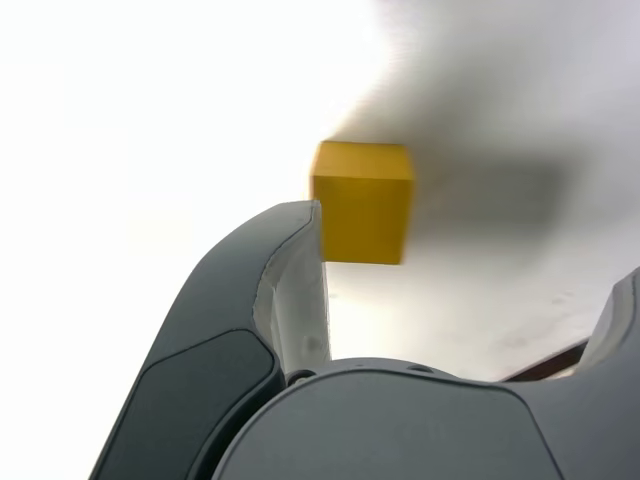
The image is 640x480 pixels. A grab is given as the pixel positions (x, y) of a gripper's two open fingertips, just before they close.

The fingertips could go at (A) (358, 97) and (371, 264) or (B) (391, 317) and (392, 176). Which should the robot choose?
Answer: A

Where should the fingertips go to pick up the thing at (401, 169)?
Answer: [[297, 187], [424, 193]]

